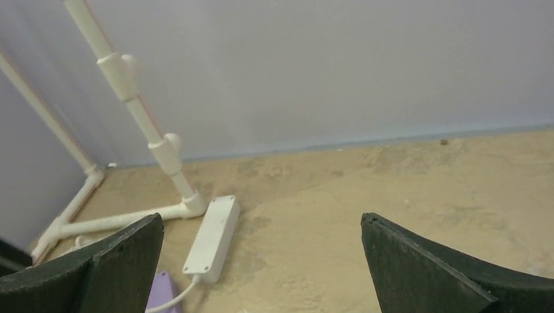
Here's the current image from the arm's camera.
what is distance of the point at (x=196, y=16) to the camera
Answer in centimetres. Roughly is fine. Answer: 62 centimetres
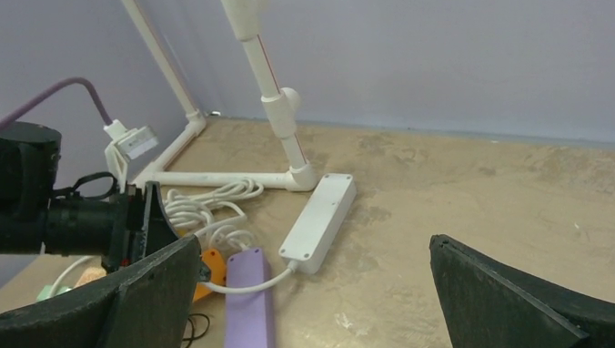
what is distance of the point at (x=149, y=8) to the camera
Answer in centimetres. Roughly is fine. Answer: 88 centimetres
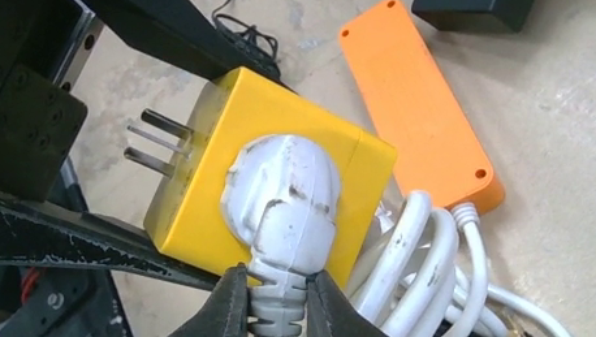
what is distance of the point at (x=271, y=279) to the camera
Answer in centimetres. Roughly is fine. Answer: 12 centimetres
